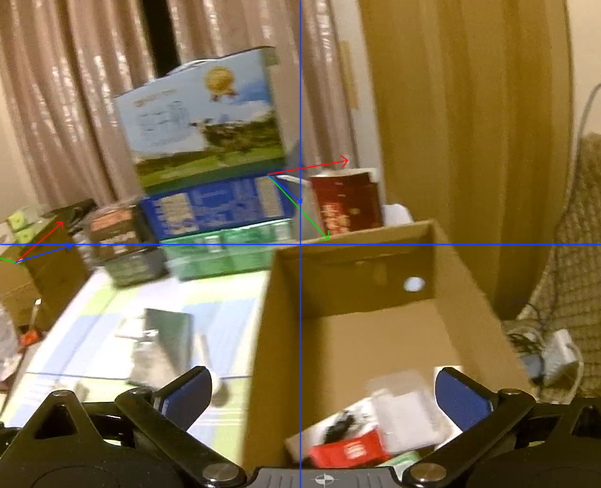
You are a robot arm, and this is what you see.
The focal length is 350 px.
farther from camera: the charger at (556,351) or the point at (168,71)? Looks like the point at (168,71).
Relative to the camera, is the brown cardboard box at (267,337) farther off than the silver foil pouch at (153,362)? No
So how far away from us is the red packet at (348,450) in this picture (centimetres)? About 26.3 centimeters.
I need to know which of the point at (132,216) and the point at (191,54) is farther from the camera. The point at (191,54) is the more distant one.
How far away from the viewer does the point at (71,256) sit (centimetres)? Looks like 130.3 centimeters.
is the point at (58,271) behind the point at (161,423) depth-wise Yes
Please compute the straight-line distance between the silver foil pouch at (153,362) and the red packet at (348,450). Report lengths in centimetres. approx 29.2 centimeters
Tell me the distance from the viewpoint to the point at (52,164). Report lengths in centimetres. It's roughly 152.6 centimeters from the lens.
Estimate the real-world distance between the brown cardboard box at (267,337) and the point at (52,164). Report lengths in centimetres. They're about 183.4 centimeters apart.
